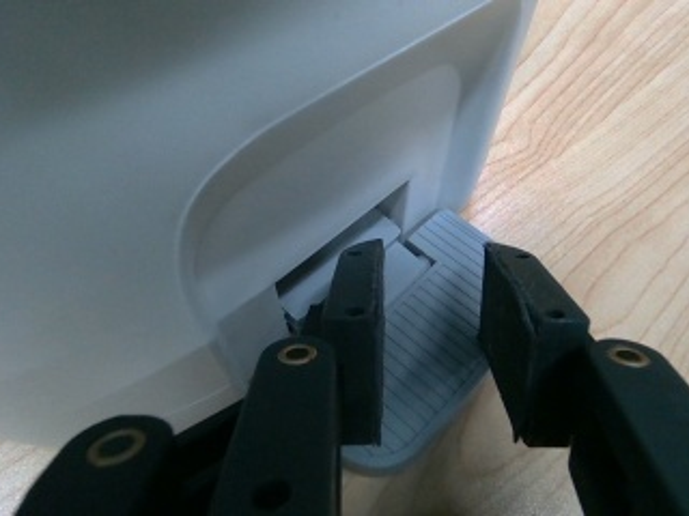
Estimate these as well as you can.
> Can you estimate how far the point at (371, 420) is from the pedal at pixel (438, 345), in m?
I'd say 0.03 m.
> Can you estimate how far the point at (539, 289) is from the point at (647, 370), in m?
I'd say 0.02 m.
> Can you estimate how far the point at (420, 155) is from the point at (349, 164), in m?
I'd say 0.02 m.
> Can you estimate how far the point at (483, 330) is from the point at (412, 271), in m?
I'd say 0.02 m.
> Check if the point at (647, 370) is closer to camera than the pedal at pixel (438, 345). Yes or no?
yes
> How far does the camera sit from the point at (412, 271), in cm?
The camera is 11 cm from the point at (412, 271).
